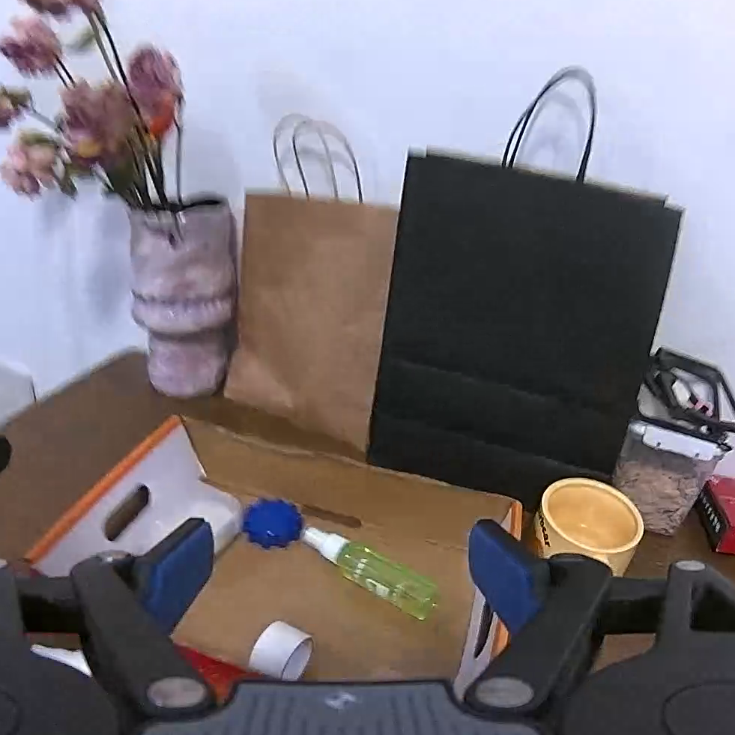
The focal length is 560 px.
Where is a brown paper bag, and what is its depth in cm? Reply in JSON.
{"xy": [314, 257], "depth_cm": 59.7}
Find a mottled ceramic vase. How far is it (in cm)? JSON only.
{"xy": [185, 274], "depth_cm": 61.8}
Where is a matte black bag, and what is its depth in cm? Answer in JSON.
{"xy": [527, 291], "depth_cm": 47.0}
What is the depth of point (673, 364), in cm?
48.9
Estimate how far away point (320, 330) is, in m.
0.62
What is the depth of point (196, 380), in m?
0.70
